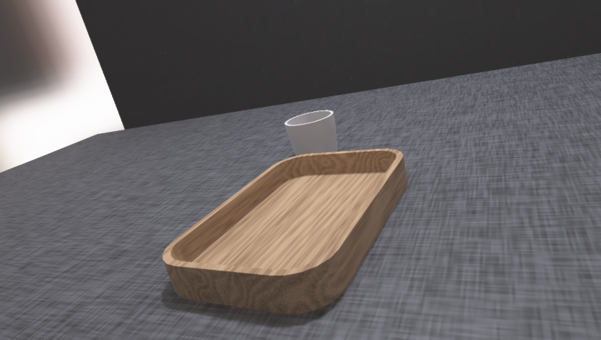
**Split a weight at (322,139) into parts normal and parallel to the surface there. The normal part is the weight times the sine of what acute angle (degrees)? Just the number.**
5

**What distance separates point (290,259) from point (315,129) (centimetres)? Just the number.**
24

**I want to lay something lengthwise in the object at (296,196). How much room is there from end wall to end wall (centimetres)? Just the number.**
21

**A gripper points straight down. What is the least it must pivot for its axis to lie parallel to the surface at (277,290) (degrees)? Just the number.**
0

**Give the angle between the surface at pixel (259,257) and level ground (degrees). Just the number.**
0

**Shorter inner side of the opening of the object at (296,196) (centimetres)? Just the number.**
13

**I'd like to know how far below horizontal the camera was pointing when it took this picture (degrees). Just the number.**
18

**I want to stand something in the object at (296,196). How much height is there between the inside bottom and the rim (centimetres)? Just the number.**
2

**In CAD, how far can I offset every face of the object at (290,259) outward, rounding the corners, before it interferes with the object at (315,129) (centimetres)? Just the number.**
5

